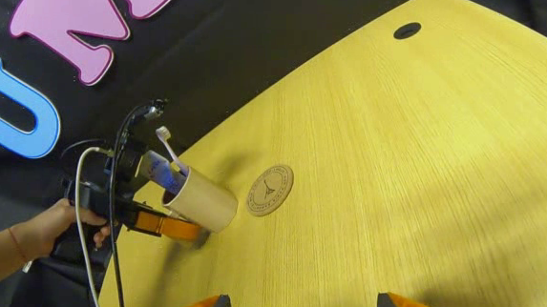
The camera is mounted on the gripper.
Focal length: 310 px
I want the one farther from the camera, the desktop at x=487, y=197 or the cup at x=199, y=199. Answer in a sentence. Between the cup at x=199, y=199 and the desktop at x=487, y=197, the one that lies farther from the camera is the cup.
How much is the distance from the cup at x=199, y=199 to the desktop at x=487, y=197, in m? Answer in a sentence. Between the cup at x=199, y=199 and the desktop at x=487, y=197, the distance is 0.364 meters.
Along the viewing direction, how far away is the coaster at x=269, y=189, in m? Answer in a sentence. Seen from the camera, the coaster at x=269, y=189 lies at a depth of 0.439 meters.
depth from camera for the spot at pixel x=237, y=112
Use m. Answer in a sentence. From the viewpoint of this photo, the spot at pixel x=237, y=112 is 0.751 meters away.
